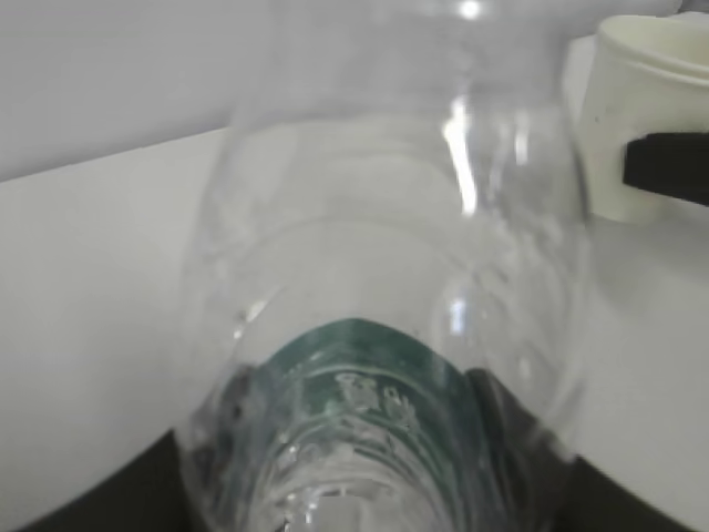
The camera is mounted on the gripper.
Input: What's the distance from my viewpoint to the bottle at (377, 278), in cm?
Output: Around 28.5 centimeters.
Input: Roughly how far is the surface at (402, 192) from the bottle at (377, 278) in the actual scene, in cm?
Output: Around 7.8 centimeters.
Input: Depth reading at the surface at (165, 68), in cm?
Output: Around 31.5 centimeters.
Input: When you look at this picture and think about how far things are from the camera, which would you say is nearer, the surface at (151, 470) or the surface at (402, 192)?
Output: The surface at (151, 470).
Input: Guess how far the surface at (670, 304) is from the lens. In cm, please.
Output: Around 31.9 centimeters.
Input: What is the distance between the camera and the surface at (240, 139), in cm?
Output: Around 35.9 centimeters.
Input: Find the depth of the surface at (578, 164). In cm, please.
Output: Around 38.6 centimeters.
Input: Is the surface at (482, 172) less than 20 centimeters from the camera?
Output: No.
